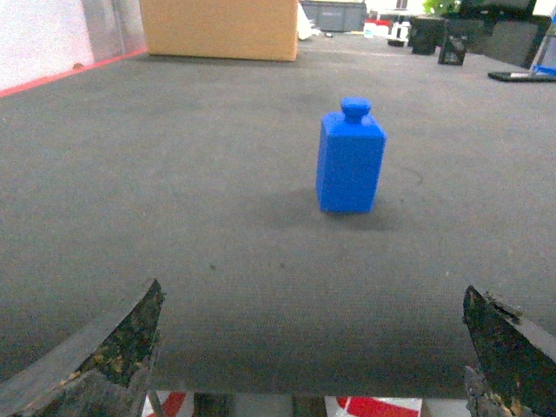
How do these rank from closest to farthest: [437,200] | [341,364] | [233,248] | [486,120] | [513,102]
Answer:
[341,364] → [233,248] → [437,200] → [486,120] → [513,102]

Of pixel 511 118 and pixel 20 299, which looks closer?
pixel 20 299

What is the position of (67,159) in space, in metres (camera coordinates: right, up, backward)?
(-0.237, 0.064, -0.378)

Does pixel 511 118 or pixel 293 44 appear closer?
pixel 511 118

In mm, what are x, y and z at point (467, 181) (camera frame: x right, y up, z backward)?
(189, 38, -363)

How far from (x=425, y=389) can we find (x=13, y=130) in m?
0.547

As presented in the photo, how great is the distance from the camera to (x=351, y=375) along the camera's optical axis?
19.9 cm

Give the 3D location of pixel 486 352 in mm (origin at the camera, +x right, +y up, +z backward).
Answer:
(51, -34, -89)

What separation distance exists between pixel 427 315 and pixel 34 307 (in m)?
0.238

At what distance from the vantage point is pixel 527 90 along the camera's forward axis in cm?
82.0

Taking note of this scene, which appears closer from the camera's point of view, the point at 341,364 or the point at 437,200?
the point at 341,364

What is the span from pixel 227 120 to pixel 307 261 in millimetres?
339

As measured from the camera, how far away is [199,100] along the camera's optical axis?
61.9 centimetres

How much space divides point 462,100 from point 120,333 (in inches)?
30.67

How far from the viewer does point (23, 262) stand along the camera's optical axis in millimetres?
236

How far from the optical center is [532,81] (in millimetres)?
925

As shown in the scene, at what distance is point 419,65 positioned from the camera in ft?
3.761

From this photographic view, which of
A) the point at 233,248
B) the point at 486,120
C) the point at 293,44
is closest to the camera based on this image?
the point at 233,248

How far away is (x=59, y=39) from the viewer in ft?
2.606

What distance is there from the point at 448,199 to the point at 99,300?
11.72 inches

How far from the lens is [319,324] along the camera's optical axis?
20.9 cm

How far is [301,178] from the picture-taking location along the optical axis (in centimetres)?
35.5

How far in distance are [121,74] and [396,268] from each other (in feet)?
2.657
